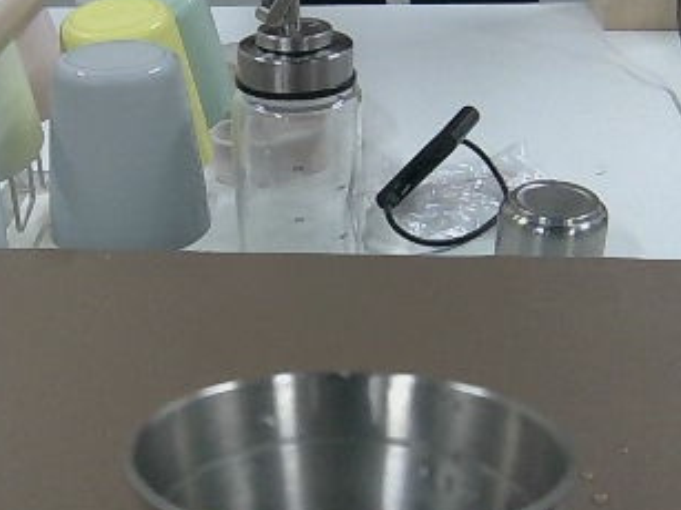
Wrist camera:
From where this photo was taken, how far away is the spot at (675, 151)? 74.5 cm, roughly.
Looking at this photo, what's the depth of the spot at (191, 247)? It's 47.4 cm away.
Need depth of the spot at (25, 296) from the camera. Close to 38.0 cm.
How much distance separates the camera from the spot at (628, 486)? Around 29.9 cm.
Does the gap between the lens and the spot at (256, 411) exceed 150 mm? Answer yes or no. yes
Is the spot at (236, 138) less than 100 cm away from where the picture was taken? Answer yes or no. yes
